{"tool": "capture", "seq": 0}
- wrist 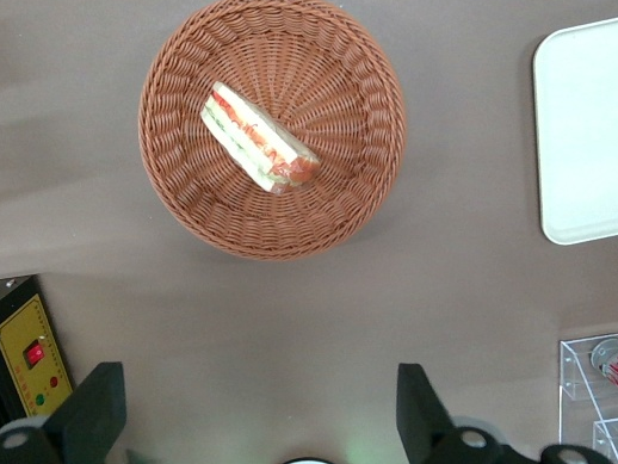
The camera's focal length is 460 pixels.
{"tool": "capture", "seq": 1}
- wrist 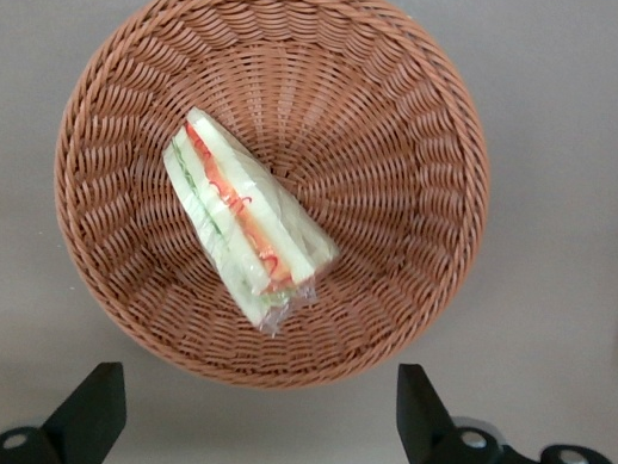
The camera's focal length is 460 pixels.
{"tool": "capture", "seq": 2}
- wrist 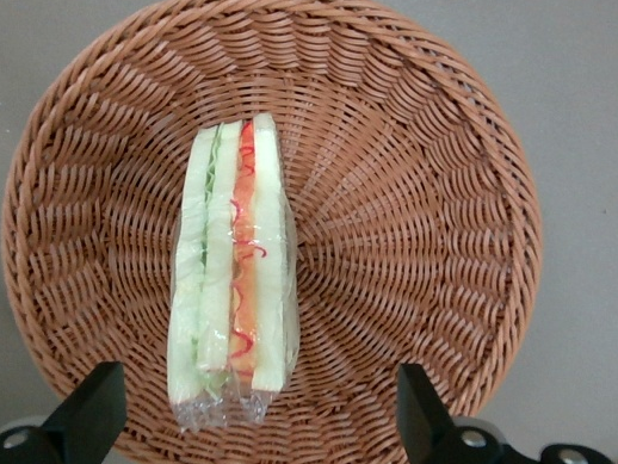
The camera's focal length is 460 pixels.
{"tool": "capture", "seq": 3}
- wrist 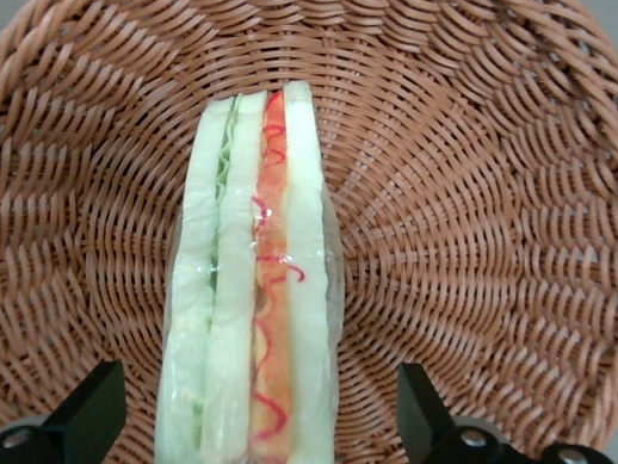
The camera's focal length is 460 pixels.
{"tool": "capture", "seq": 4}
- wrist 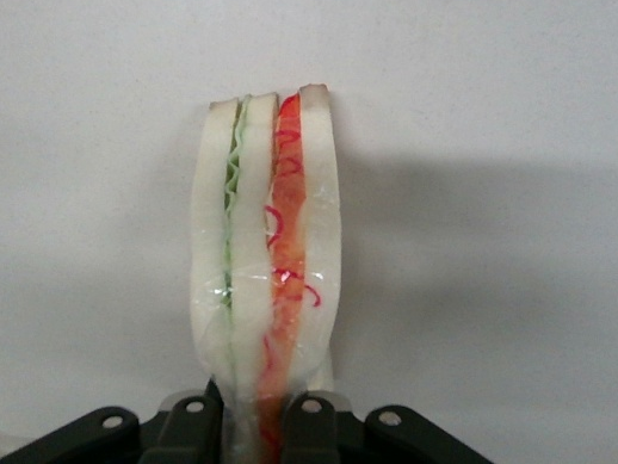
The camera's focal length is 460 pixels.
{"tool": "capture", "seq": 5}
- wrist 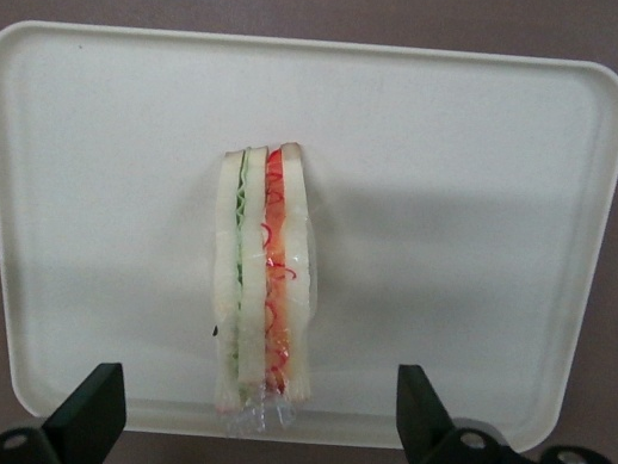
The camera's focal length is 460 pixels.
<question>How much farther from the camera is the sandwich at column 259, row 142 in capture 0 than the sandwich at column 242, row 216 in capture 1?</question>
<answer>187 millimeters.</answer>
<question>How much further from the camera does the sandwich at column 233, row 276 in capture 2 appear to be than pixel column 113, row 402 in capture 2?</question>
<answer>About 63 millimeters.</answer>
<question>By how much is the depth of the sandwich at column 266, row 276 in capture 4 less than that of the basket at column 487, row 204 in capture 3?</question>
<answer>80 millimeters.</answer>
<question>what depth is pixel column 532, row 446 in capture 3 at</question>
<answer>About 209 millimeters.</answer>
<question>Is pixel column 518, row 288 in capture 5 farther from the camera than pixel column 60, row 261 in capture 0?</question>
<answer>No.</answer>
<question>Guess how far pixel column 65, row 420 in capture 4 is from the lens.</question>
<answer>About 244 millimeters.</answer>
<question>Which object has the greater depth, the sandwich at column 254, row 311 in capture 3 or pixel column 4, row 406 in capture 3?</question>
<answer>Pixel column 4, row 406 in capture 3.</answer>
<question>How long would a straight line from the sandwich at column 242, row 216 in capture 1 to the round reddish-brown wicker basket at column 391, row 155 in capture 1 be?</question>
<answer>About 133 millimeters.</answer>
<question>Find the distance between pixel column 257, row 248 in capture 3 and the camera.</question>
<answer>About 149 millimeters.</answer>
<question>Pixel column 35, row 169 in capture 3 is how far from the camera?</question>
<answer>About 195 millimeters.</answer>
